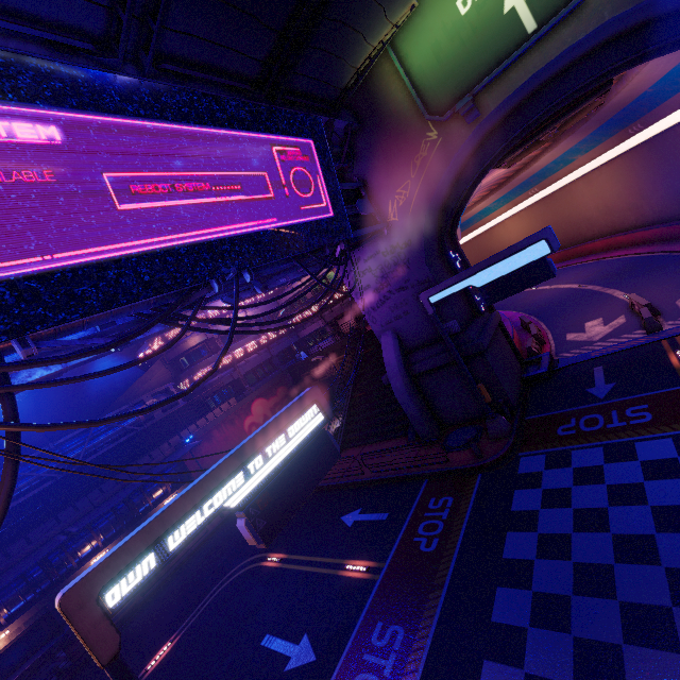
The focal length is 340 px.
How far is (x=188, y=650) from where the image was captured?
45.4 ft

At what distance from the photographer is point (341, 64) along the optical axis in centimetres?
1172

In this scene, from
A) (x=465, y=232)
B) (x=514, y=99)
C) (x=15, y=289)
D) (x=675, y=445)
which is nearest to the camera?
(x=15, y=289)

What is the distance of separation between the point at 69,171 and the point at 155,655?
19.1 meters

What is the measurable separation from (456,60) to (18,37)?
1256 cm

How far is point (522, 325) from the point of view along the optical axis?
86.7 ft

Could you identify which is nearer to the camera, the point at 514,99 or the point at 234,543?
the point at 514,99

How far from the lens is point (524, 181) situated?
3694 cm

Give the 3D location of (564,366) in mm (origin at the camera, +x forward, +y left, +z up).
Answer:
(17859, -11804, -1367)

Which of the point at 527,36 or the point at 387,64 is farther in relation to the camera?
the point at 387,64

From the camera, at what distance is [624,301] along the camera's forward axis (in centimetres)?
2130

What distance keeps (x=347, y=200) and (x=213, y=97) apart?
7.75 metres

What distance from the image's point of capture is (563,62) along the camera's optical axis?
12.1 m

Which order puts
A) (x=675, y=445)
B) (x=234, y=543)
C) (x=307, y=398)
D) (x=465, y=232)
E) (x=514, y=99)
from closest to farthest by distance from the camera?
(x=307, y=398) → (x=675, y=445) → (x=514, y=99) → (x=234, y=543) → (x=465, y=232)

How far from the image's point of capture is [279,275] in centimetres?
1208

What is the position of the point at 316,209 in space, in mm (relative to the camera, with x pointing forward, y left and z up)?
(11789, 829, 4513)

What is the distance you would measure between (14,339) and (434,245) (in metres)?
16.1

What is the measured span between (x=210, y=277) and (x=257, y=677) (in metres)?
12.6

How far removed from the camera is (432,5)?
12.0 meters

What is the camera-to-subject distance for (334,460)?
7.56 metres

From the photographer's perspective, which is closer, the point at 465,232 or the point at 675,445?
the point at 675,445

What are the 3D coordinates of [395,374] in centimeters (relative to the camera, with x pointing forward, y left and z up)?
(1791, -294, -182)

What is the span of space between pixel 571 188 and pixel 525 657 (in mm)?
39574
